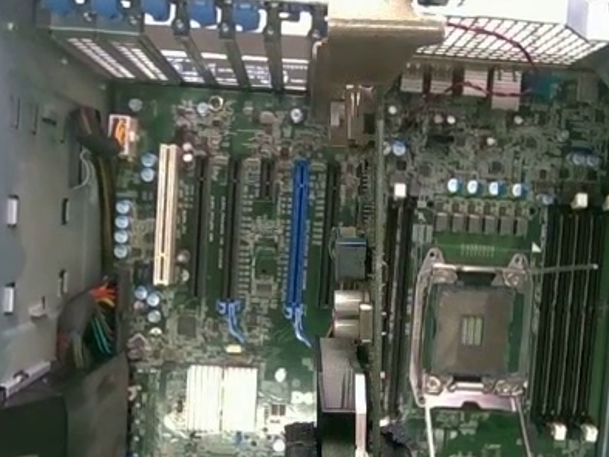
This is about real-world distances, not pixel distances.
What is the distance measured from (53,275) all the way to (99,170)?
80 millimetres

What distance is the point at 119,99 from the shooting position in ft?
1.25

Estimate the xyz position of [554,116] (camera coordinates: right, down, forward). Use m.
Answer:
(0.159, -0.071, 0.387)

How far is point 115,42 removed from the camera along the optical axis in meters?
0.29

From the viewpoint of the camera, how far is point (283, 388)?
1.265 ft

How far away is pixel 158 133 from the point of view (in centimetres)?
38.4

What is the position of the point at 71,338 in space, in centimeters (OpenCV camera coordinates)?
(-12.1, 5.8, 31.6)

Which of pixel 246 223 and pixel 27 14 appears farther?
pixel 246 223

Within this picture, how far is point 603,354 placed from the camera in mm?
388

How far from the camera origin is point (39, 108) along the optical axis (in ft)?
0.94

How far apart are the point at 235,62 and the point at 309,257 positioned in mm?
128

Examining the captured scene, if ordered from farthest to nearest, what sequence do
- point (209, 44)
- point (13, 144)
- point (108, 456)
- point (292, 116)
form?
point (292, 116)
point (108, 456)
point (209, 44)
point (13, 144)

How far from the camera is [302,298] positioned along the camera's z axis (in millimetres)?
384

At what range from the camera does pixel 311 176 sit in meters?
0.38

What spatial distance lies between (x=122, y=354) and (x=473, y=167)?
0.800ft

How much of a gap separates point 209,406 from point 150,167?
155 millimetres

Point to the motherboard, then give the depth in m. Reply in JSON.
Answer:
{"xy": [210, 338], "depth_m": 0.385}

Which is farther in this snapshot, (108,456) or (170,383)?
(170,383)
